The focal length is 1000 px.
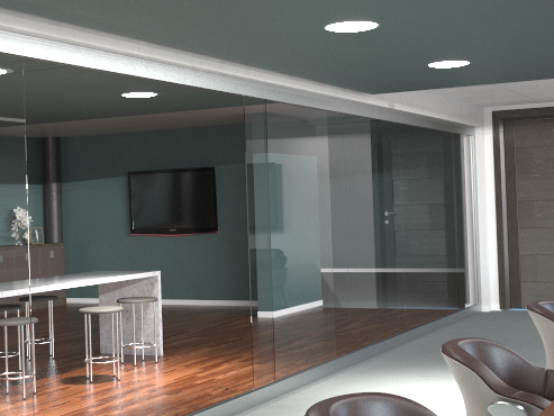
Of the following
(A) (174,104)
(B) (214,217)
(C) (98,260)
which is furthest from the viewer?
(C) (98,260)

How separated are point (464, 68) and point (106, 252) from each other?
7.70 m

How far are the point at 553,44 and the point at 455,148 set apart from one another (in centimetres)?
466

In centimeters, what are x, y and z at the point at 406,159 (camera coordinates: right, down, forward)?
(113, -43, 874)

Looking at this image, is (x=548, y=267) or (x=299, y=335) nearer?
(x=299, y=335)

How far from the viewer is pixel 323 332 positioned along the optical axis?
701cm

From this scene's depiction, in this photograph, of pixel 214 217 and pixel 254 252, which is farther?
pixel 214 217

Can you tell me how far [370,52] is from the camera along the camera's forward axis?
551 cm

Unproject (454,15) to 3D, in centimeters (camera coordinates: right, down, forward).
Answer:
(80, -87, 450)

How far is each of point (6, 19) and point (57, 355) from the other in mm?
4892

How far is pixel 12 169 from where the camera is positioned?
4171 mm

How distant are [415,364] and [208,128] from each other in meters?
5.71

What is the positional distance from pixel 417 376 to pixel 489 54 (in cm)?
235

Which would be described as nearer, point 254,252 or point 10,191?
point 10,191

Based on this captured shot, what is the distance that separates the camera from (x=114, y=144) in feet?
42.6

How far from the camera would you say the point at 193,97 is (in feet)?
24.3

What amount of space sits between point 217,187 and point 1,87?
8.20 metres

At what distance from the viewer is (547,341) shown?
4.06 metres

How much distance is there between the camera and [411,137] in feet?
29.2

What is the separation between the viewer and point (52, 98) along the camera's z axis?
23.4ft

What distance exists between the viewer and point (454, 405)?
19.3ft

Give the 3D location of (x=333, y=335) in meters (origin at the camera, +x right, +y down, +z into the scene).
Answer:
(0.40, 0.91, 7.16)

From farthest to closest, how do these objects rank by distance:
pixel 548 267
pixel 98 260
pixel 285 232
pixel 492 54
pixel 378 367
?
pixel 98 260
pixel 548 267
pixel 378 367
pixel 285 232
pixel 492 54
